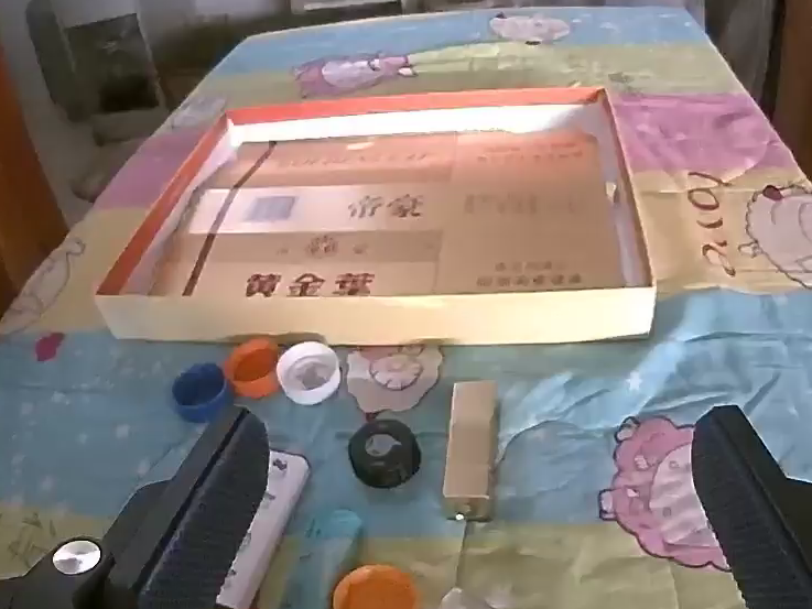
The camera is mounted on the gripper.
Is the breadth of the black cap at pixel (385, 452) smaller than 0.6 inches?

no

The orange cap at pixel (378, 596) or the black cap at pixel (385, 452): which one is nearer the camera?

The orange cap, I think.

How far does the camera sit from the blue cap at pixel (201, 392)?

Somewhere near 12 inches.

